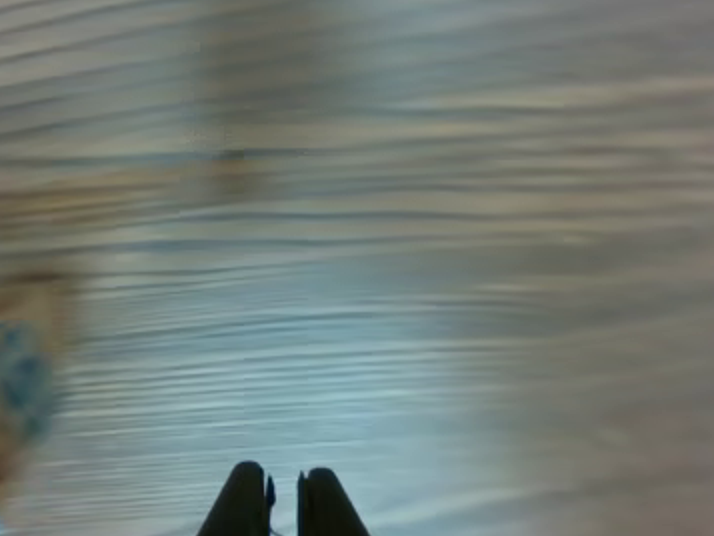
Operator: What is the distance between the camera and pixel (707, 385)? Round it.
Robot: 27cm
Operator: I want to know how far pixel (153, 303) is from the camera. Round it.
Robot: 23cm
Operator: Distance of pixel (301, 403) from the lens? Round it.
Robot: 25cm
Operator: How far is pixel (589, 127) from where the picture was taken? Round it.
Robot: 22cm
Operator: Let me know the depth of pixel (243, 527). Round it.
Robot: 7cm
Operator: dist pixel (153, 303) to pixel (243, 527)? Round it.
Robot: 17cm
Operator: What's the straight distance from pixel (397, 329) over to pixel (301, 403)? Round it.
Robot: 5cm
Operator: From where this photo was taken, how far away is pixel (331, 297)? Round it.
Robot: 23cm
